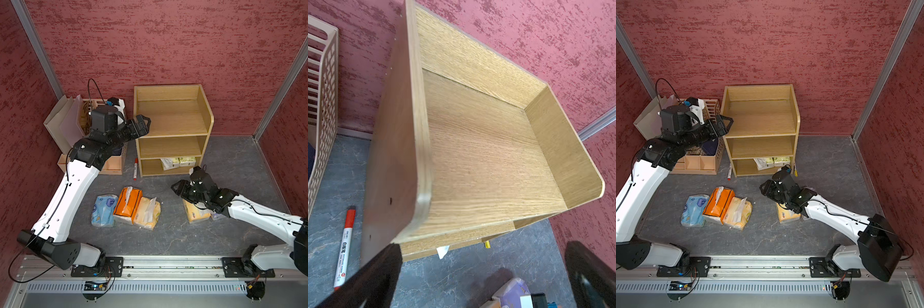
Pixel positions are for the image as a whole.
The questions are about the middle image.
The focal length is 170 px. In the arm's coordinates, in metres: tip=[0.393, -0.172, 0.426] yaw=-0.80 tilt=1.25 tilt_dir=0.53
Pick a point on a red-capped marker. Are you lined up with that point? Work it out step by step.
Red-capped marker: at (344, 245)
Going straight down, the gripper lands at: (424, 273)
Offset right in the image ≈ -0.080 m
Offset up in the image ≈ 0.075 m
Image right, in the arm's axes = (cos(yaw), sin(yaw)) = (cos(-0.80), sin(-0.80)) = (0.697, -0.717)
Image up, in the arm's axes = (-sin(yaw), cos(yaw)) = (0.717, 0.697)
Move = offset right × image right + offset up × image up = -0.080 × (0.697, -0.717) + 0.075 × (0.717, 0.697) = (-0.002, 0.110) m
Goal = tip + move = (0.393, -0.172) + (-0.002, 0.110) = (0.391, -0.062) m
Distance to move = √((-0.002)² + 0.110²) = 0.110 m
Lined up (within 0.02 m)? 0.110 ≥ 0.02, so no
